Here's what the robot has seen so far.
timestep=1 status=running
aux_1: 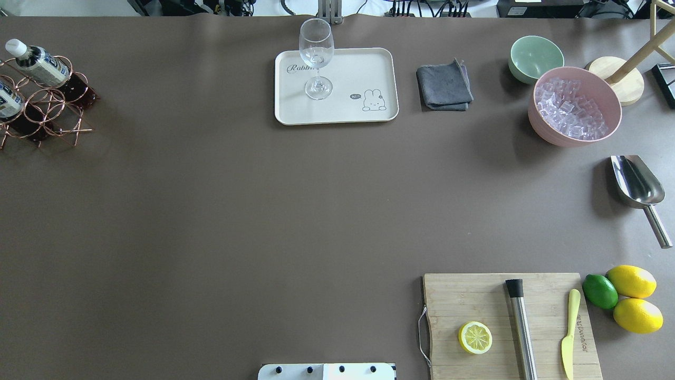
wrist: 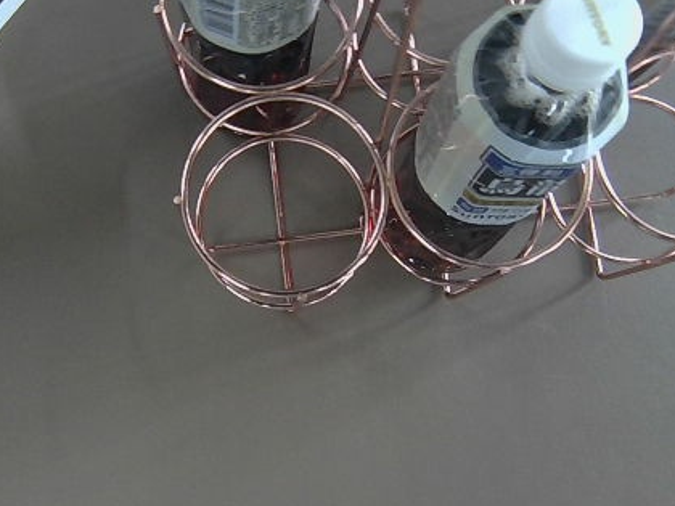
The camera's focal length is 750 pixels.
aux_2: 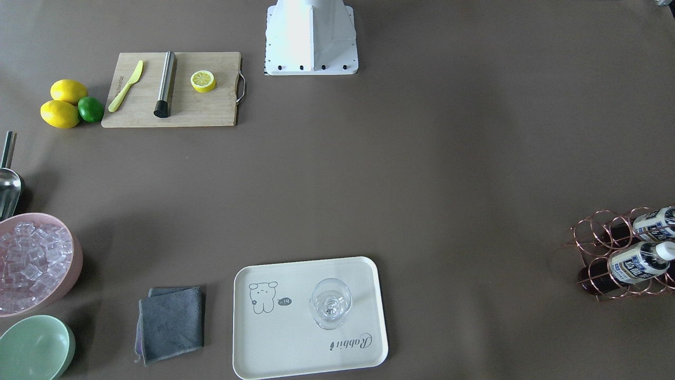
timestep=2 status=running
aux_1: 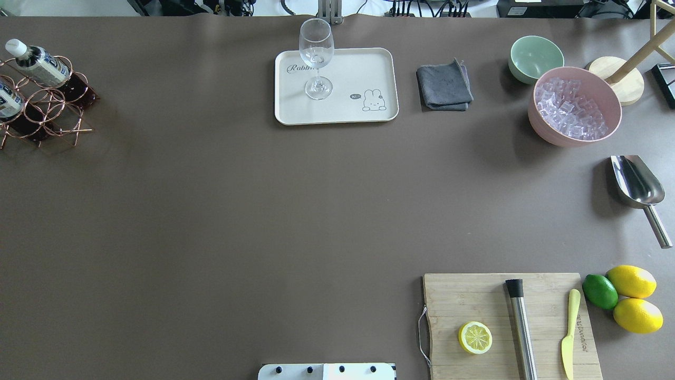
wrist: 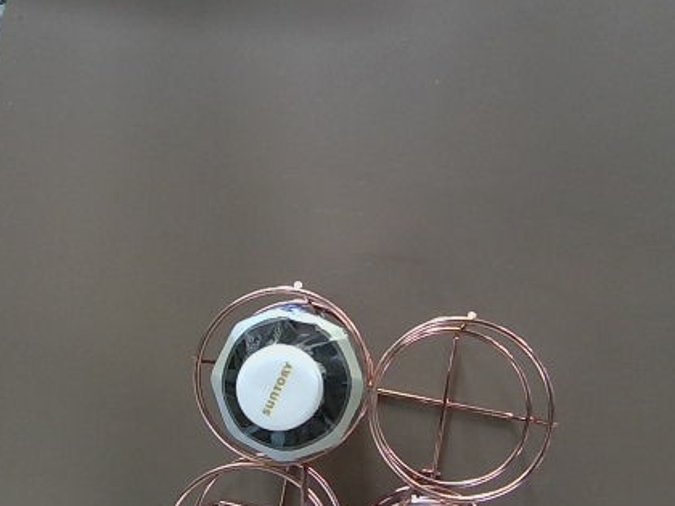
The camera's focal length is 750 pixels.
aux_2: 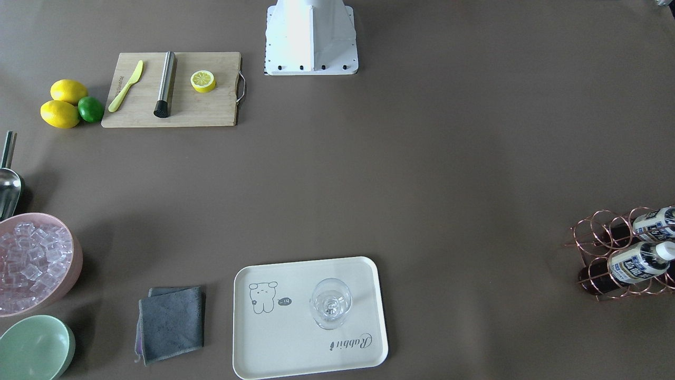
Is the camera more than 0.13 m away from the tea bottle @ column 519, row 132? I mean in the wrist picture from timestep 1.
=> Yes
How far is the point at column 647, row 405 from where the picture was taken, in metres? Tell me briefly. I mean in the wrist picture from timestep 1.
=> Looks like 0.425 m.
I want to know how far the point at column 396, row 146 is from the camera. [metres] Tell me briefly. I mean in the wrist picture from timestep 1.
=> Looks like 0.329 m.
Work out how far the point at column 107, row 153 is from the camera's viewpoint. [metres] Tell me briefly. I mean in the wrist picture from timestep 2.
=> About 0.512 m.
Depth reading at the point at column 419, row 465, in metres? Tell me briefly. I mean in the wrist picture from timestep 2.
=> Looks like 0.458 m.
